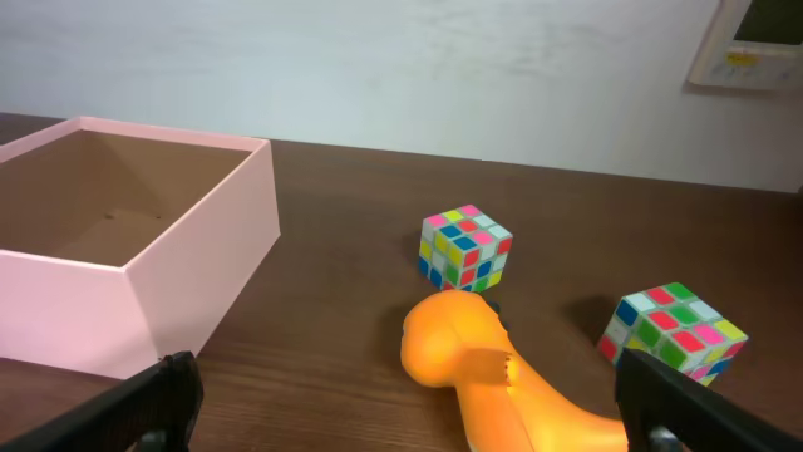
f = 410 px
Q: On which side, left or right, of the fingers is the multicoloured cube @ 665,324?
A: right
Q: hmm, the orange-and-blue toy @ 461,355... left of my hand or right?
A: right
Q: In the approach direction, what's the distance between the fingertips and the multicoloured cube @ 665,324? Use centimeters. Number only.
A: 14.7
Q: How far forward of the tool tip is the orange-and-blue toy @ 461,355, along the tool axis? Use centimeters. Number only.
A: 11.5
